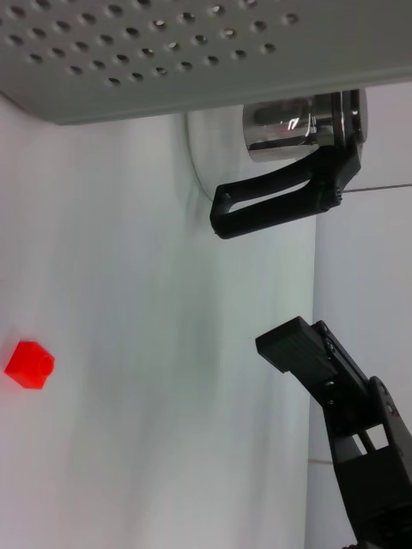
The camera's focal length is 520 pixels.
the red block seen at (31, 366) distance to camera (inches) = 8.9
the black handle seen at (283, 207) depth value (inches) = 14.0
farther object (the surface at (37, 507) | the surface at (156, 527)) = surface at (156, 527)
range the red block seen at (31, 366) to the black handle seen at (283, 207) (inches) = 7.9
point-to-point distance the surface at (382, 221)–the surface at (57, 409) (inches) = 24.4
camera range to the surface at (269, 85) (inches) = 7.6
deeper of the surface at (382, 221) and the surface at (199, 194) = surface at (382, 221)
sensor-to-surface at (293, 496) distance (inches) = 24.5
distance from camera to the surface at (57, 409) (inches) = 10.0
